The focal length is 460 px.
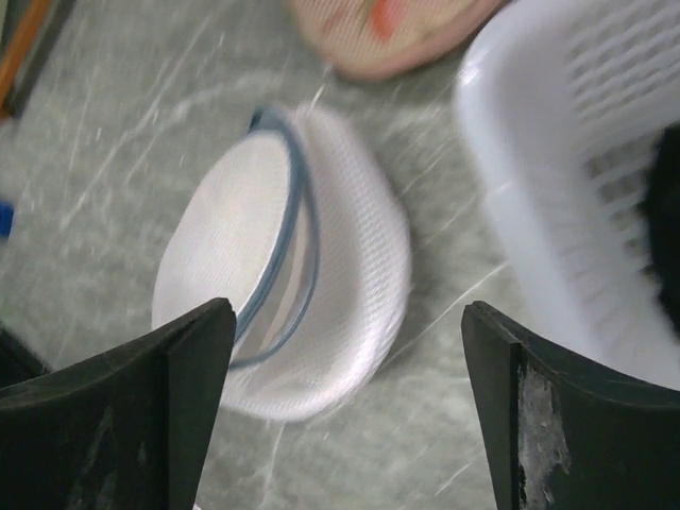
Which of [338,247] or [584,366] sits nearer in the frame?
[584,366]

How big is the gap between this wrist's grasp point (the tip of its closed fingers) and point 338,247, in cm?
10.4

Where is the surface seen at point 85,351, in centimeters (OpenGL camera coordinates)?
(-22.0, -8.3, -41.1)

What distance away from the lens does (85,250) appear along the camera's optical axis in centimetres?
41.5

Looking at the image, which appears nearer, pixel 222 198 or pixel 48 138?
pixel 222 198

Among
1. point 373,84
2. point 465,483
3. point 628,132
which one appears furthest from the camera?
point 373,84

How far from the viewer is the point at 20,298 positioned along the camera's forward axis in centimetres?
45.0

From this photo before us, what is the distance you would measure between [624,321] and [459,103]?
135 mm

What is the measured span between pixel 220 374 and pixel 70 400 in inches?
2.63

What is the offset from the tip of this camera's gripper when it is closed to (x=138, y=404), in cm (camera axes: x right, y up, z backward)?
(-4.1, -1.0, 6.0)

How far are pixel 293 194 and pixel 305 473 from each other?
0.20m

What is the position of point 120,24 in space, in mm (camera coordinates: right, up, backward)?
(-189, 199, -406)

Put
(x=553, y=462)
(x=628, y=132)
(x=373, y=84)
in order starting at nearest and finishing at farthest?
(x=553, y=462), (x=628, y=132), (x=373, y=84)

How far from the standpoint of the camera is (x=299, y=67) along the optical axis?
1.074 ft

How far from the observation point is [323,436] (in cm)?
31.0

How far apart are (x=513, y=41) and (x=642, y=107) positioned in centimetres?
9.6

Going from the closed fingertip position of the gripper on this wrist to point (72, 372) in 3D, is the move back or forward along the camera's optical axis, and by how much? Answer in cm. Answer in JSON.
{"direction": "back", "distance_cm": 5.9}

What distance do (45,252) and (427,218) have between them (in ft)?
1.18

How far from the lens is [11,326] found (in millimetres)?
456

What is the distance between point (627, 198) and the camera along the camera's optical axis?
0.760 ft

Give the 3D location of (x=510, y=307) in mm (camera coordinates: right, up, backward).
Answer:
(99, -30, -261)

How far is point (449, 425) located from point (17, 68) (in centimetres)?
48.2

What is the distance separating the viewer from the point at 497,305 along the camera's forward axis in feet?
0.87

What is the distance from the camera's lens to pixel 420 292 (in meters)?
0.28

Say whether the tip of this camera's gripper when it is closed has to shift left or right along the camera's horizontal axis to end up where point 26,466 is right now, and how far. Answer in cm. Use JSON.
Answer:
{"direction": "left", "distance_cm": 4.3}

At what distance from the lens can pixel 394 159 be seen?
11.59 inches

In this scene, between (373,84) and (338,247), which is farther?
(373,84)
